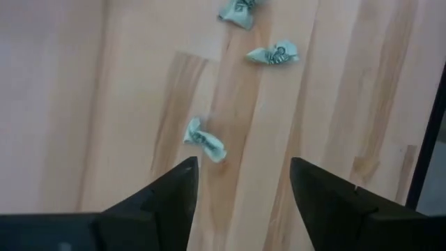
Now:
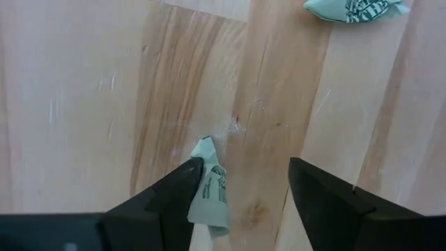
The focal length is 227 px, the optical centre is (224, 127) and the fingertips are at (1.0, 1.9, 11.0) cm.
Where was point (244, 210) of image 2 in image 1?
[217, 163]
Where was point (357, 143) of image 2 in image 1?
[283, 128]
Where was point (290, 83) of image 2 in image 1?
[242, 93]
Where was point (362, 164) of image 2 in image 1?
[288, 140]
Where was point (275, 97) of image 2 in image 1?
[233, 100]
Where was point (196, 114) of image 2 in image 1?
[192, 105]
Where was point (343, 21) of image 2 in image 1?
[266, 63]
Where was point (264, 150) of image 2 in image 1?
[228, 128]
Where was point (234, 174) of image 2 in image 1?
[211, 140]
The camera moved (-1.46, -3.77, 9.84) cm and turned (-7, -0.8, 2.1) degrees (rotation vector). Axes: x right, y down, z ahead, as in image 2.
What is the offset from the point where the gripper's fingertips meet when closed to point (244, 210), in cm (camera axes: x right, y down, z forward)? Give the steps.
Match in image 1: (217, 163)
Lens distortion: small
Corrected for the turn = (217, 163) rotated by (7, 0.8, -2.1) degrees = (221, 135)
Disparity in y = 135 - 210 = -75 px
Pixels from centre = 135 - 127 = 8 px
Depth = (focal length * move down - pixels from centre * move ahead) / disparity = (227 * (-3.77) - 8 * 9.84) / (-75) = (-855.79 - 78.72) / (-75) = -934.51 / (-75) = 12.5 cm
Right of the camera = (x - centre x) * depth / focal length = (244 - 224) * 12.5 / 227 = 1.1 cm
Down from the camera = (y - centre y) * depth / focal length = (210 - 127) * 12.5 / 227 = 4.6 cm
Offset = (right, down, depth) - fingertips = (1.1, 4.6, 12.5) - (1.0, 1.9, 11.0) = (0.1, 2.7, 1.5) cm
Is that point where the fingertips would close? no
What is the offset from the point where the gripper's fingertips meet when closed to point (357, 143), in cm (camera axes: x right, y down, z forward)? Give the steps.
Match in image 1: (283, 128)
Lens distortion: small
Corrected for the turn = (283, 128) rotated by (7, 0.8, -2.1) degrees = (286, 98)
Disparity in x = 286 - 357 = -71 px
Pixels from centre = 286 - 224 = 62 px
Depth = (focal length * move right - pixels from centre * move ahead) / disparity = (227 * (-1.46) - 62 * 9.84) / (-71) = (-331.42 - 610.08) / (-71) = -941.5 / (-71) = 13.3 cm
Right of the camera = (x - centre x) * depth / focal length = (357 - 224) * 13.3 / 227 = 7.8 cm
Down from the camera = (y - centre y) * depth / focal length = (143 - 127) * 13.3 / 227 = 0.9 cm
Offset = (right, down, depth) - fingertips = (7.8, 0.9, 13.3) - (1.0, 1.9, 11.0) = (6.8, -1.0, 2.3) cm
Is that point where the fingertips would close? no
